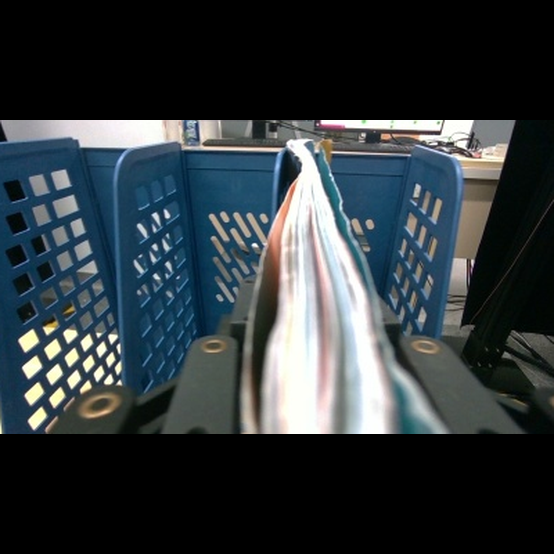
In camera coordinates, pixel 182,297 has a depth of 24 cm.
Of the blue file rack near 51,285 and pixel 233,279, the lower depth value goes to the blue file rack near 51,285.
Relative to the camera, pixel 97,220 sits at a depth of 25 cm.
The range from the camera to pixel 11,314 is 19 cm.
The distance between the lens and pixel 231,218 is 24 cm.
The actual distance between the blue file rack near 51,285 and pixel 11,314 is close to 3 cm.
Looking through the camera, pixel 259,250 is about 25 cm away.
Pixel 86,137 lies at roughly 130 cm from the camera.
